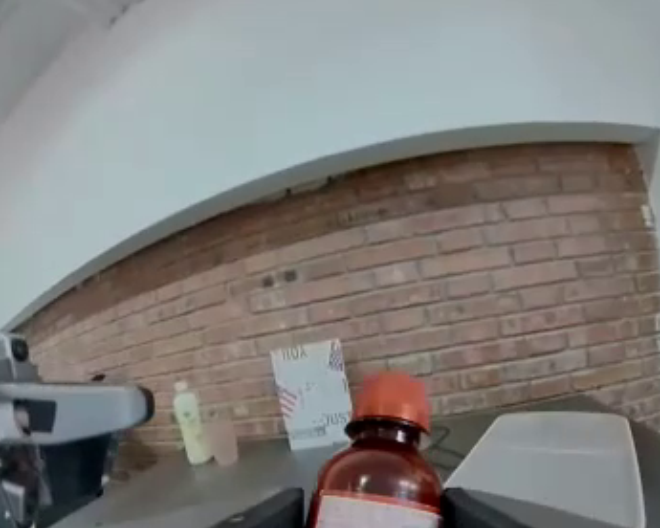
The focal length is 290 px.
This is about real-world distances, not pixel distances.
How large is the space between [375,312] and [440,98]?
21.90 inches

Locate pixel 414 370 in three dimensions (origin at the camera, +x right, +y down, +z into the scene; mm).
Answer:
(217, 270, 693)

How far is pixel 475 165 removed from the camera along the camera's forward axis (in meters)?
0.745

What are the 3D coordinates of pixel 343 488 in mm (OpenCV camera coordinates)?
(2, 62, 65)

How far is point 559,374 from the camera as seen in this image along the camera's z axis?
57.7 centimetres

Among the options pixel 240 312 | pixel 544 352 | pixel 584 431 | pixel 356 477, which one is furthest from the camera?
pixel 240 312

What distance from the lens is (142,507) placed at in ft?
1.420

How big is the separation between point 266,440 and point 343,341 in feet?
1.249

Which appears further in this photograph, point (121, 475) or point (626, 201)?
point (121, 475)

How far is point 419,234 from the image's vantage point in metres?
0.756

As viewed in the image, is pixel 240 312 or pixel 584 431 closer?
pixel 584 431

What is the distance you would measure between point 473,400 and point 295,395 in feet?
1.527

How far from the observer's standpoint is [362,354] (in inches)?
29.15

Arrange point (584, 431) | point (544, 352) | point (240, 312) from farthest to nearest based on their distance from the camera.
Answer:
point (240, 312) > point (544, 352) > point (584, 431)

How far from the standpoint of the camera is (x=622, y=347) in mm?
535

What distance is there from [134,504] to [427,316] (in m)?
0.839

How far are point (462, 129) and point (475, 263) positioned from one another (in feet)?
1.072

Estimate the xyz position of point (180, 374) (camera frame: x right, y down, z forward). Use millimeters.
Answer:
(-520, 344, 907)

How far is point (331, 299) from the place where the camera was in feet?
2.601

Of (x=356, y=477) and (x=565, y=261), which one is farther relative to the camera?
(x=565, y=261)

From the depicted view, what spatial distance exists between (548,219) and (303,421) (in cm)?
83.7

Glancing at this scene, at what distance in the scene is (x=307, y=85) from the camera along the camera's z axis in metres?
0.765

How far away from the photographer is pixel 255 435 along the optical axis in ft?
2.587
